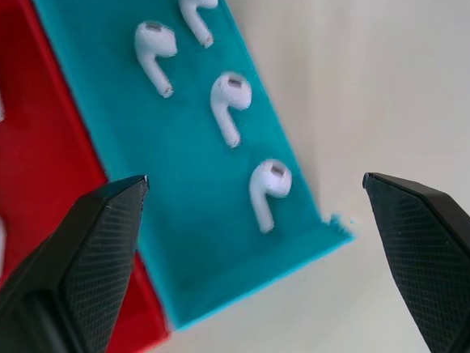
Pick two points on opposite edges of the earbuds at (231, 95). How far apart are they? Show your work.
Real size: about 3.3 cm
Opposite edges: (221, 131), (237, 74)
Size in pixels = sqrt((237 - 221)^2 + (131 - 74)^2) = 59 px
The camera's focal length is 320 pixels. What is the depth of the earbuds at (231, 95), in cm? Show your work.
Distance from the camera = focal length * real size / size in pixels = 320 * 3.3 / 59 = 17.9 cm
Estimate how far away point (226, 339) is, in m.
0.160
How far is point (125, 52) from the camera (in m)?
0.185
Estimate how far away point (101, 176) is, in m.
0.152
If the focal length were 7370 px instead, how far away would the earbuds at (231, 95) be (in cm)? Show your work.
Distance from the camera = focal length * real size / size in pixels = 7370 * 3.3 / 59 = 412.2 cm
